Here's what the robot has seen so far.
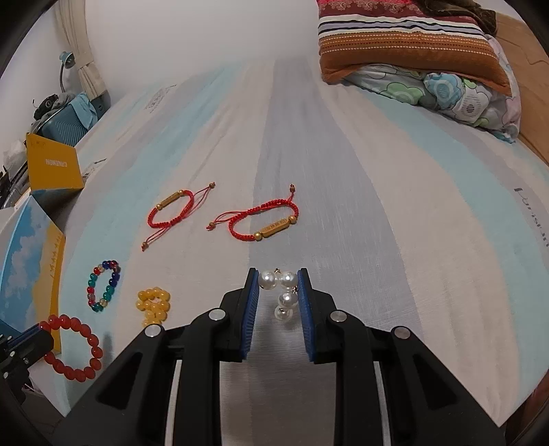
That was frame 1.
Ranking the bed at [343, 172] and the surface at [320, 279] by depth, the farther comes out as the bed at [343, 172].
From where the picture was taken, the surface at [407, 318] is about 6 inches away.
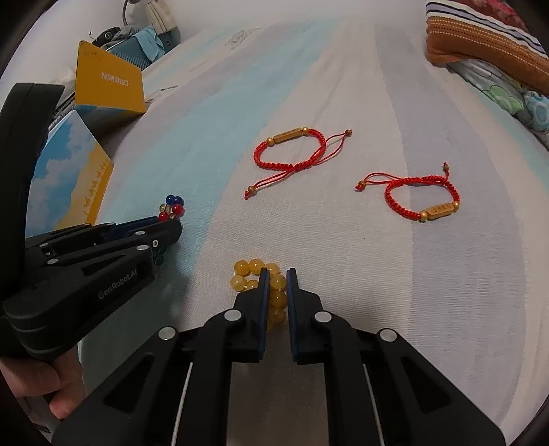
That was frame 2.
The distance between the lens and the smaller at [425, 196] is 6 inches.
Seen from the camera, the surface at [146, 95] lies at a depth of 17 inches.
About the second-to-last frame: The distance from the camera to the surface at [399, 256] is 7 inches.
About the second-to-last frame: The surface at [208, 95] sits 24 inches from the camera.
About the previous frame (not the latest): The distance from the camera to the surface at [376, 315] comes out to 6 inches.
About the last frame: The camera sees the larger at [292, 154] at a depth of 7 inches.
